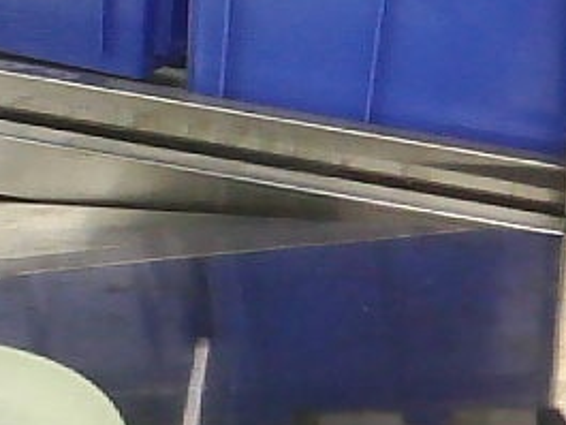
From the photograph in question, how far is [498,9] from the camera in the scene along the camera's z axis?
645 millimetres

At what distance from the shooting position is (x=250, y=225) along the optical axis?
0.634 m

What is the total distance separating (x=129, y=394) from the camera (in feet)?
1.467

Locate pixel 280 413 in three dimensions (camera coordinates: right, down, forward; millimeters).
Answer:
(-1, 81, 429)

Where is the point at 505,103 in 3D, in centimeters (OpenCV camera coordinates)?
(14.2, -7.0, 66.4)

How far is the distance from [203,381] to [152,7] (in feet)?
1.253

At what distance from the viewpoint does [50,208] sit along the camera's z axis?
2.174 ft

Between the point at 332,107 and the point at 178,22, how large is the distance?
0.163 m

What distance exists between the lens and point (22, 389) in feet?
1.343

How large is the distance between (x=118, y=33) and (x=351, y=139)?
0.207m

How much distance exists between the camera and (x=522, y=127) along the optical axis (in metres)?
0.666

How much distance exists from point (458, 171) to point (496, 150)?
29 millimetres

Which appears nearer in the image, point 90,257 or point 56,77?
point 90,257

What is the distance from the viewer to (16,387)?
41.1cm

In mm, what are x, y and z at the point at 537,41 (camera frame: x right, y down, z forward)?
(159, -108, 645)

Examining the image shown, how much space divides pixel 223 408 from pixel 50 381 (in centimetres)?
6.9

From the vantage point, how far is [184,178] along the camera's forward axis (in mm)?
656

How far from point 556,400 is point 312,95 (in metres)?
0.320

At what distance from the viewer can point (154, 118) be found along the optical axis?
68.1cm

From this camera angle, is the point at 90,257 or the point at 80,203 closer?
the point at 90,257
